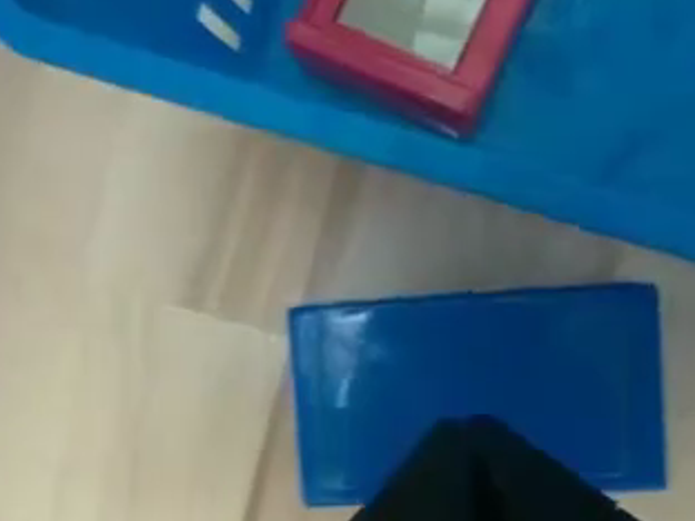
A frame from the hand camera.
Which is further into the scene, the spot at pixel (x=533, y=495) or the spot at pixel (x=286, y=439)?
Measured from the camera, the farther of the spot at pixel (x=533, y=495) and the spot at pixel (x=286, y=439) is the spot at pixel (x=286, y=439).

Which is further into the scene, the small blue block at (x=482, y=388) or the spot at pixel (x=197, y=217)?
Measured from the camera, the farther of the small blue block at (x=482, y=388) and the spot at pixel (x=197, y=217) is the spot at pixel (x=197, y=217).

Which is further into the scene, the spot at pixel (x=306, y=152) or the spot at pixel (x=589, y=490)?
Measured from the camera, the farther of the spot at pixel (x=306, y=152) and the spot at pixel (x=589, y=490) is the spot at pixel (x=306, y=152).

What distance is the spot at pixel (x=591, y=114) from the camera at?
The range from the camera to the spot at pixel (x=591, y=114) is 12.4 centimetres.

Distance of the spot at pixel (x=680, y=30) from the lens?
The z-distance from the camera to the spot at pixel (x=680, y=30) is 12.4 centimetres.

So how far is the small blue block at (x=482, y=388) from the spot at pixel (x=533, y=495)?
Going straight from the small blue block at (x=482, y=388) to the spot at pixel (x=533, y=495) covers 3.9 centimetres.

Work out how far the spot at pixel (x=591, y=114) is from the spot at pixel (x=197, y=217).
The spot at pixel (x=197, y=217) lies at a distance from the spot at pixel (x=591, y=114) of about 7.3 centimetres.

